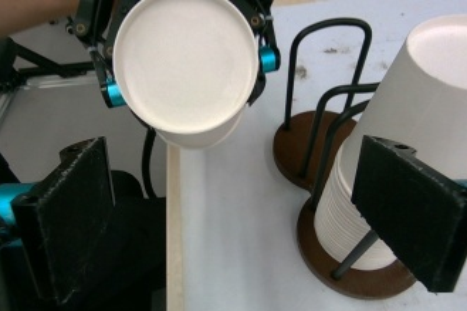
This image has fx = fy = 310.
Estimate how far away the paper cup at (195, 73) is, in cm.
11.4
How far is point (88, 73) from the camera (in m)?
1.54
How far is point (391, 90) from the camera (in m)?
0.14
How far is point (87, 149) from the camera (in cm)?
8.9
